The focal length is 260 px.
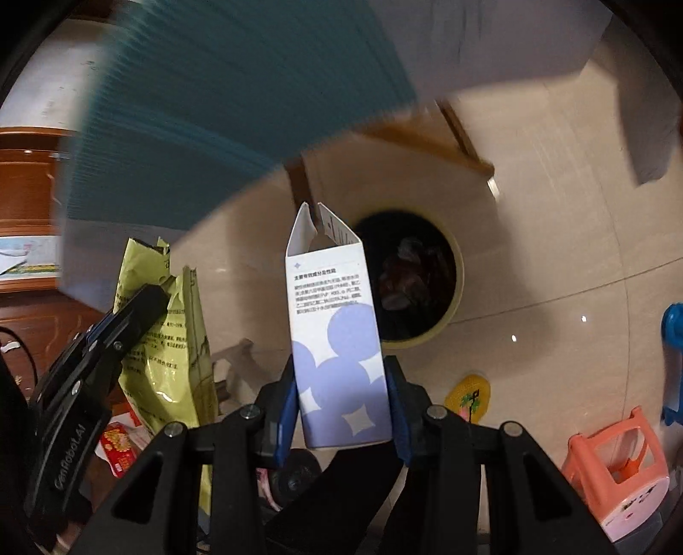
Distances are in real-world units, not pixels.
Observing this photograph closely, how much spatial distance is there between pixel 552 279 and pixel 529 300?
77mm

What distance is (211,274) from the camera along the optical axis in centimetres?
100.5

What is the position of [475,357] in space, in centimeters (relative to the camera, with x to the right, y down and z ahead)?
(31.7, 14.9, 55.3)

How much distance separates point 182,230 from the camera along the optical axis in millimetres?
195

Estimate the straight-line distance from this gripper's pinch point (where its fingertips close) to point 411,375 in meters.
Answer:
0.56

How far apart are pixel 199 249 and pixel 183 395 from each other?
1120 mm

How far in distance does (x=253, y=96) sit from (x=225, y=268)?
96.7 centimetres

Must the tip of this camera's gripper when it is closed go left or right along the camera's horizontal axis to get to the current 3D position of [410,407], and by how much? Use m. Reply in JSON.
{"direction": "right", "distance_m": 0.022}

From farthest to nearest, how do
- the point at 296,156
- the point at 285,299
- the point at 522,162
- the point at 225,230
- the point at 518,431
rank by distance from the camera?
1. the point at 225,230
2. the point at 285,299
3. the point at 522,162
4. the point at 296,156
5. the point at 518,431

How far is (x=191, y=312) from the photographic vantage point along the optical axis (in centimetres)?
12.5

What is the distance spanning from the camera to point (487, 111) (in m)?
0.47

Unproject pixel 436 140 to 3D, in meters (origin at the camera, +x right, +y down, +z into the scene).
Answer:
(0.156, -0.256, 0.360)

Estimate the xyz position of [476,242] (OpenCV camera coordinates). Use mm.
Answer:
(308, -120, 536)

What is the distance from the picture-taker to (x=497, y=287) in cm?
51.9

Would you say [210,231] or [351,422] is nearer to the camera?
[351,422]

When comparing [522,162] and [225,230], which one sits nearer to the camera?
[522,162]

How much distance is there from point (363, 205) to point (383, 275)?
225mm

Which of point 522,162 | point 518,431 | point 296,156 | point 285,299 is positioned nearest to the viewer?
point 518,431

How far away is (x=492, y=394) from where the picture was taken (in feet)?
1.74

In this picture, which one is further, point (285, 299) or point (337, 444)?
point (285, 299)

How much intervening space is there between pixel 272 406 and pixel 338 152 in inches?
29.63

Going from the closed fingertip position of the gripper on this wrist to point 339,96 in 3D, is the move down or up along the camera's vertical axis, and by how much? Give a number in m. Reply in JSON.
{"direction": "up", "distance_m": 0.130}

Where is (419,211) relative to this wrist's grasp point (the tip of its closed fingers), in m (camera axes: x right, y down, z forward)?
(0.115, -0.162, 0.238)

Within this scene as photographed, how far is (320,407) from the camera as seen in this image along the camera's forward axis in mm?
90

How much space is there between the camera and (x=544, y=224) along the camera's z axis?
0.45m

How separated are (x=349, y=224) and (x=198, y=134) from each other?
341 millimetres

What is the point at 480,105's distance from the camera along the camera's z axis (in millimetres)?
480
